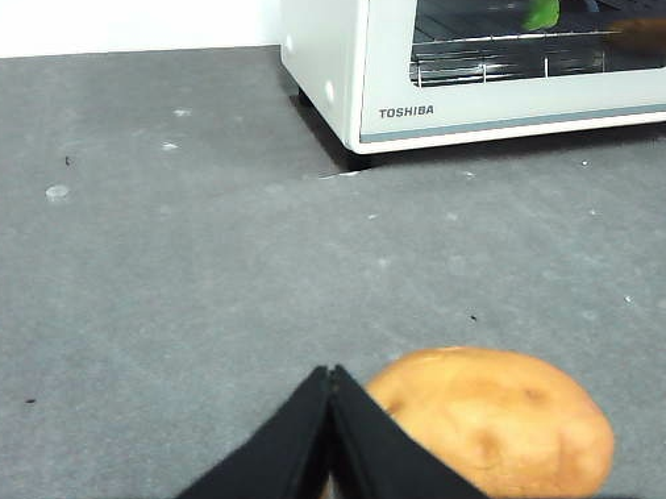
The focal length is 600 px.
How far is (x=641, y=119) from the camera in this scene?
1.596ft

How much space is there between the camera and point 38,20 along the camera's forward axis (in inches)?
26.15

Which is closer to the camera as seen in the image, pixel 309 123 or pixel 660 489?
pixel 660 489

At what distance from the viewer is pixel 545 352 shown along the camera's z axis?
30.0cm

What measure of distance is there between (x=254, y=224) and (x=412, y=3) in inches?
6.75

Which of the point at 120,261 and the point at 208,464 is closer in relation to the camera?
the point at 208,464

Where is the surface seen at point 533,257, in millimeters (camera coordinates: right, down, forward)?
(123, 5, 369)

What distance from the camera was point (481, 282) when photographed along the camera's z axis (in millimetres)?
346

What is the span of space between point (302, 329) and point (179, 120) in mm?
297

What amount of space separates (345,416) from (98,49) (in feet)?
2.312

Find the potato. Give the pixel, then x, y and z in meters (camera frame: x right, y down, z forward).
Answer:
(496, 420), at (0.052, 0.055, 0.190)

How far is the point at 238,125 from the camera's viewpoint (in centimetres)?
52.6

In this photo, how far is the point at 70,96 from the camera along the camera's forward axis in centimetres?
56.8

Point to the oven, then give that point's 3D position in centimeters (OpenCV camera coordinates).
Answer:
[332, 41], at (-0.1, -14.8, 43.0)

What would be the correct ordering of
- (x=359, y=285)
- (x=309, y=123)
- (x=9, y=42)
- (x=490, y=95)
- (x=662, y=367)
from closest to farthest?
(x=662, y=367), (x=359, y=285), (x=490, y=95), (x=309, y=123), (x=9, y=42)

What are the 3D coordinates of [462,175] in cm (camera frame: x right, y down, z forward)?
(9.9, -5.6, 45.7)

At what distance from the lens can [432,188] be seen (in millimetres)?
440

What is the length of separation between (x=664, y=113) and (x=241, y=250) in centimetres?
36.6

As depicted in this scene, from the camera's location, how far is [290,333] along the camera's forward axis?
0.305 metres
